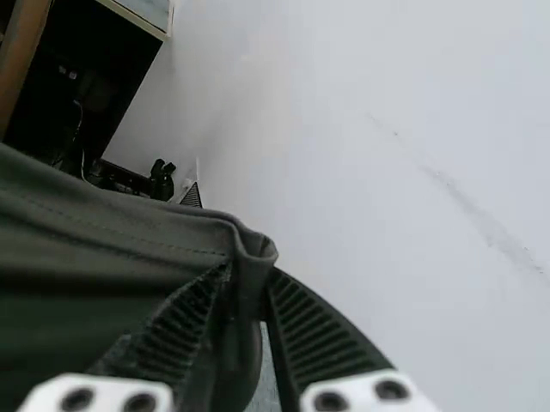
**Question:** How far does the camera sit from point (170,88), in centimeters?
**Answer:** Roughly 127.2 centimeters from the viewpoint.

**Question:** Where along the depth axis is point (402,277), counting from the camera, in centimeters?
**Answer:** Approximately 46.3 centimeters.

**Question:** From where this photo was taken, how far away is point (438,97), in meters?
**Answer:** Maybe 0.472 meters.

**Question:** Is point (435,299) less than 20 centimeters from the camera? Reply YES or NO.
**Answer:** NO.

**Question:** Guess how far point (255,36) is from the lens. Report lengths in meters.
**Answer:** Somewhere near 0.936 meters.

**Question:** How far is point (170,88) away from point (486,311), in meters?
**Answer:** About 1.142 meters, straight-line.

